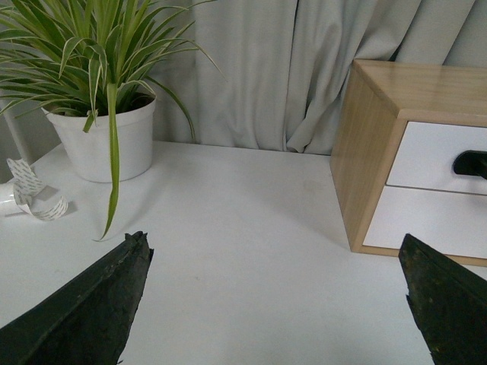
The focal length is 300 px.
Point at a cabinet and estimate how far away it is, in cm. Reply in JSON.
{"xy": [373, 144], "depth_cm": 36.9}
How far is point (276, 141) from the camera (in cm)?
64.8
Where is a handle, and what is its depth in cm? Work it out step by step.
Position in the image: (472, 163)
Edges: (469, 150), (469, 175)
Size in the image = 175 - 150 = 25 px
Real size ≈ 2.7 cm
Depth = focal length × real size / size in the image = 300 × 2.7 / 25 = 32.4 cm
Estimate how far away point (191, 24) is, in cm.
51.3
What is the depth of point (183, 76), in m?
0.592
